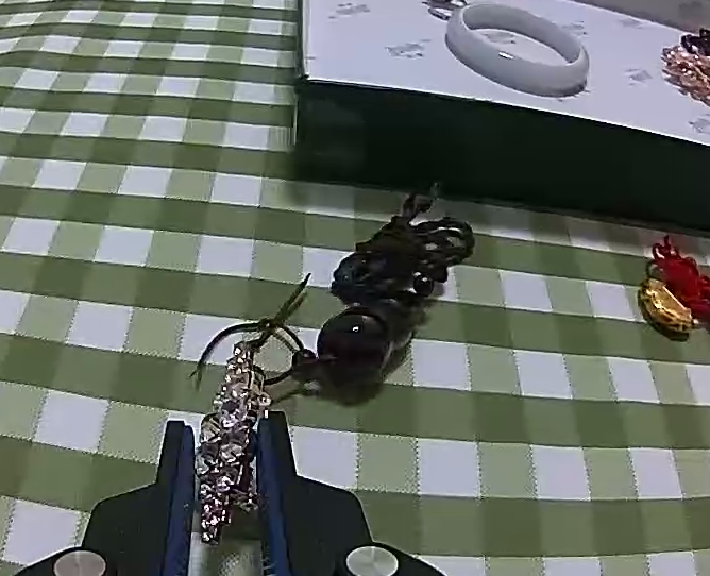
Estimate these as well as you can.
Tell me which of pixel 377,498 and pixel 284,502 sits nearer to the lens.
pixel 284,502
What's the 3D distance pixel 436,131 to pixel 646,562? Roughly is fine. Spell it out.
one hundred thirty-three millimetres
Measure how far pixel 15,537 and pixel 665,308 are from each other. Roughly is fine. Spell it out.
one hundred eighty-seven millimetres
